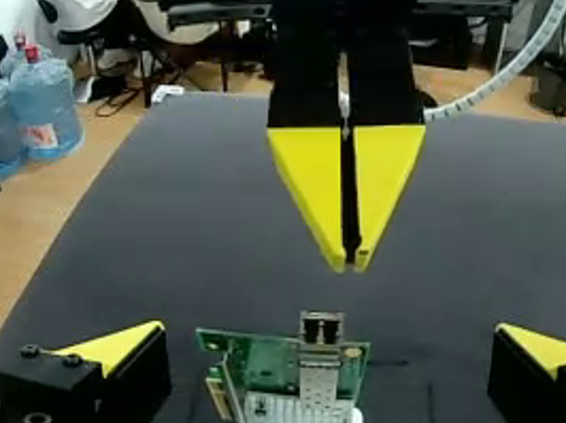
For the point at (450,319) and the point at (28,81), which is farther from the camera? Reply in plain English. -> It would be the point at (28,81).
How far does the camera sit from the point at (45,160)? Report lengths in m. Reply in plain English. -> Depth: 1.80 m.
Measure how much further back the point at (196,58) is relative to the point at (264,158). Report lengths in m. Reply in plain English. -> By about 1.63 m.
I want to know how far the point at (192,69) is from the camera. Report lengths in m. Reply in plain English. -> Roughly 2.31 m.
